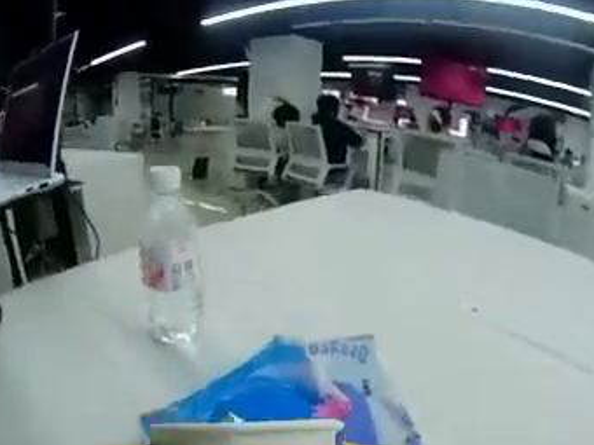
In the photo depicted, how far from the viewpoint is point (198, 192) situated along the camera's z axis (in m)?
4.337

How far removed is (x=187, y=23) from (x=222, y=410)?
570.5 centimetres

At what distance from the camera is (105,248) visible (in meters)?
1.938

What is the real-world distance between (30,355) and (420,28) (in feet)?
19.029

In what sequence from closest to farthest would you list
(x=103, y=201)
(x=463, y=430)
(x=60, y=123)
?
1. (x=463, y=430)
2. (x=60, y=123)
3. (x=103, y=201)

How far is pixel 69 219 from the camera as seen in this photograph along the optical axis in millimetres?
703

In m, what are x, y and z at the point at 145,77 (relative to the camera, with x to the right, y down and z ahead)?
(-2.162, -2.275, 4.985)

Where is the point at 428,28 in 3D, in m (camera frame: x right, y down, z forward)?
(1.996, -2.893, 4.698)

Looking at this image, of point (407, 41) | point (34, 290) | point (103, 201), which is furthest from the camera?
point (407, 41)

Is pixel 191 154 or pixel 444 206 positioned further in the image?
pixel 191 154

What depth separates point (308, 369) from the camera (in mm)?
250

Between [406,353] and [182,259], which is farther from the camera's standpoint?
[406,353]

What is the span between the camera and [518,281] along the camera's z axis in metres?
0.594

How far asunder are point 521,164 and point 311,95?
3777 millimetres

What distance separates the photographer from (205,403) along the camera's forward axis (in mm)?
208

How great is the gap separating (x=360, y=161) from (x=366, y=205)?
9.077 ft

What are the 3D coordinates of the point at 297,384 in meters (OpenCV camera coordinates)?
(0.003, 0.113, 0.243)

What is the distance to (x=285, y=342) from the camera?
0.264 meters

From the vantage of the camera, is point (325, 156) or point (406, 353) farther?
point (325, 156)

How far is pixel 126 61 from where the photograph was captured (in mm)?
4839

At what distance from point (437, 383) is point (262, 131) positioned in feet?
11.304

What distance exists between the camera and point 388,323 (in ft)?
1.436

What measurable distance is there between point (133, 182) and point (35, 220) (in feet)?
2.250
